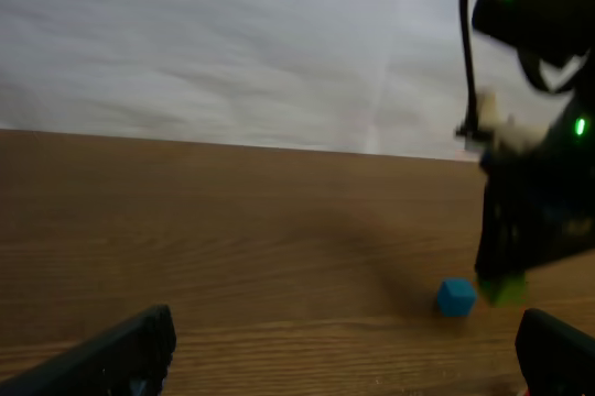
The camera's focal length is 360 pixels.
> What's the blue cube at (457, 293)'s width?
3.6 centimetres
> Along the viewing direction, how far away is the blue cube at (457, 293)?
34.7 centimetres
